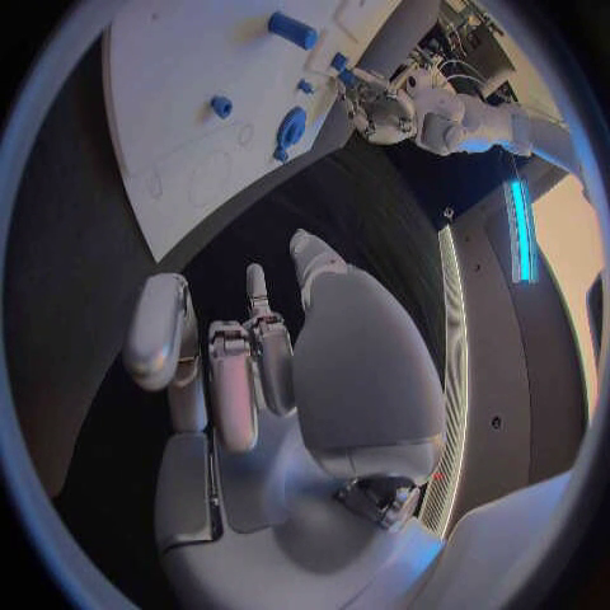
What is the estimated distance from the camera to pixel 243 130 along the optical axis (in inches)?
6.01

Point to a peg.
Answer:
(292, 29)

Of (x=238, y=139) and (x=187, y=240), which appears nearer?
(x=238, y=139)

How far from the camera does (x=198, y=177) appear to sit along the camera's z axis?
146mm

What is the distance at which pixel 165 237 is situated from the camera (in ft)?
0.512

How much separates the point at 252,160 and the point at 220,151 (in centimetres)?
7.7

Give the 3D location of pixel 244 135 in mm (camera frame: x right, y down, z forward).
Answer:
(-67, -162, 161)

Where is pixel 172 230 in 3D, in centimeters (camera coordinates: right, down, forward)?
(-15.0, -6.9, 16.0)

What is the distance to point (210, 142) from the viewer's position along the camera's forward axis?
0.127 meters

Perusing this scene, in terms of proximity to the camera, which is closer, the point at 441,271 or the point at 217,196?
the point at 217,196

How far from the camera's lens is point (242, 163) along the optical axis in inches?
7.79

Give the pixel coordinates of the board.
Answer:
[179, 90]

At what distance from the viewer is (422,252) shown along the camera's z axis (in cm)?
146.9

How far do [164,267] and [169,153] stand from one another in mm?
143

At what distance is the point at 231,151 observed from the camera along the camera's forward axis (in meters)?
0.164

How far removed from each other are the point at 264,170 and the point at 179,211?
173 mm

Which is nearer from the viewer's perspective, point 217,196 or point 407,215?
point 217,196

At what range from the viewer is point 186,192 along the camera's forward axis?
144mm

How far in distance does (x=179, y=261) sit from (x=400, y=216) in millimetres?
1798

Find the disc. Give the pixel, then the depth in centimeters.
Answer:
(290, 128), 21.2 centimeters
